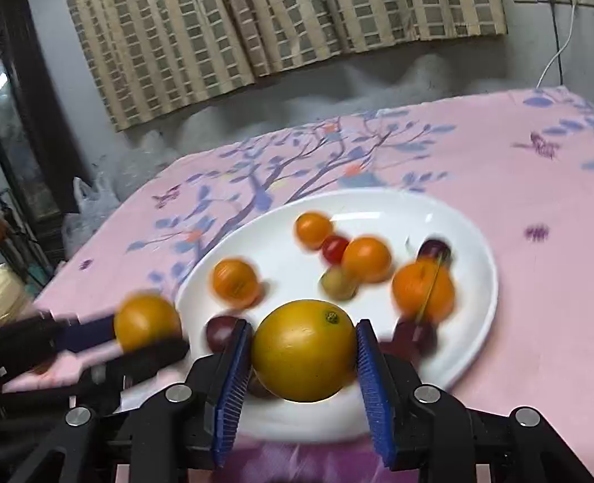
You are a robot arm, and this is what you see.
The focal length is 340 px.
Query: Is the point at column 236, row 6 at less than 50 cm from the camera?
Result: no
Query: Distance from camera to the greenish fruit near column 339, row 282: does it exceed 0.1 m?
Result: yes
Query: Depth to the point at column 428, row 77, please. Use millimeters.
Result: 923 mm
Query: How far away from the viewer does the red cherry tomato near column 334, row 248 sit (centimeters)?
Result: 28.9 cm
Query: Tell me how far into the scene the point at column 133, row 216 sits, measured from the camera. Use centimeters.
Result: 58.1 cm
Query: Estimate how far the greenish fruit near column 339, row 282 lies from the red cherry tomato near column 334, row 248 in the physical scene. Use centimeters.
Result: 3.9 cm
